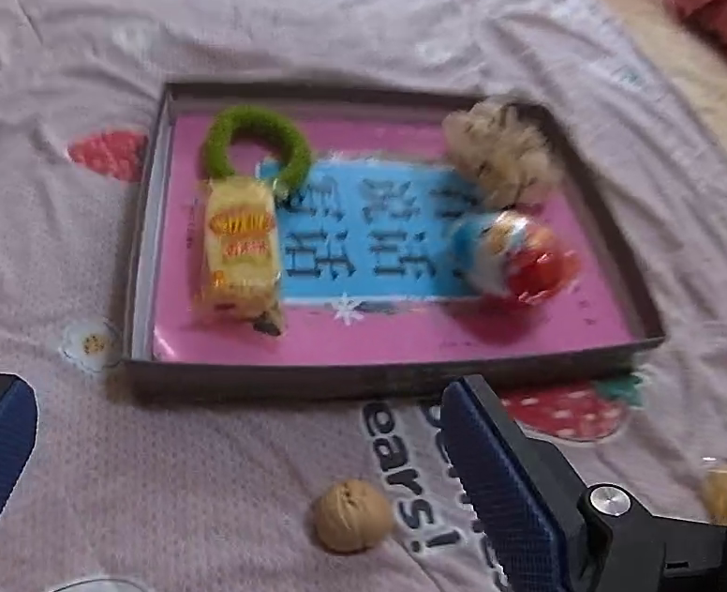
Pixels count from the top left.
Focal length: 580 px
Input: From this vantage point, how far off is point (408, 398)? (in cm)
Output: 30.0 centimeters
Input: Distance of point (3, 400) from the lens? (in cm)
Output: 9.0 centimeters
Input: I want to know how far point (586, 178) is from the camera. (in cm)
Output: 40.1 centimeters
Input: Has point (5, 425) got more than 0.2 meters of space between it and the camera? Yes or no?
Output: No
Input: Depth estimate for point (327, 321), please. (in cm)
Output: 31.4 centimeters
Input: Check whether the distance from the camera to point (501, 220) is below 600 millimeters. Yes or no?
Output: Yes
